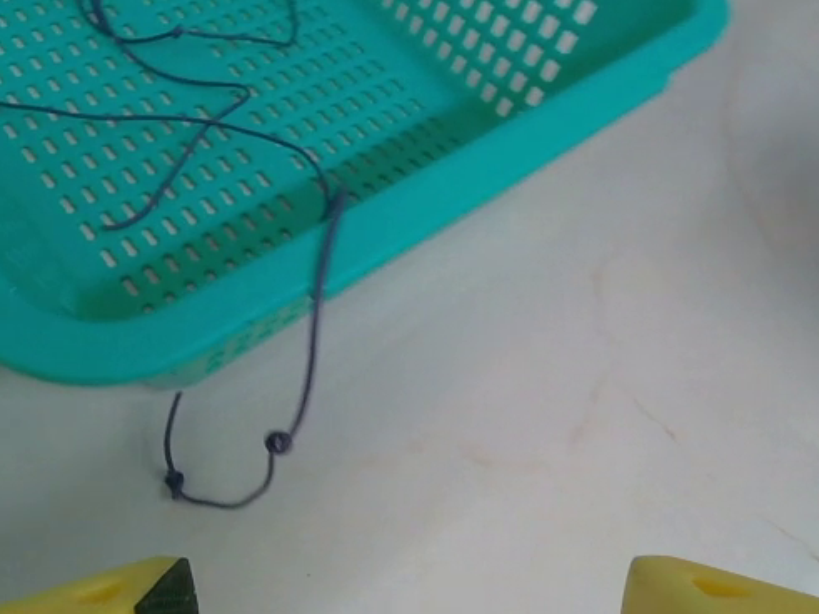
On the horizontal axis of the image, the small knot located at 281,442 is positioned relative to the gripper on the left.
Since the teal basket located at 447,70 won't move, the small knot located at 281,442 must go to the right in the image to meet it.
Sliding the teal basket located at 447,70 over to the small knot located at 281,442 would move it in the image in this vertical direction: down.
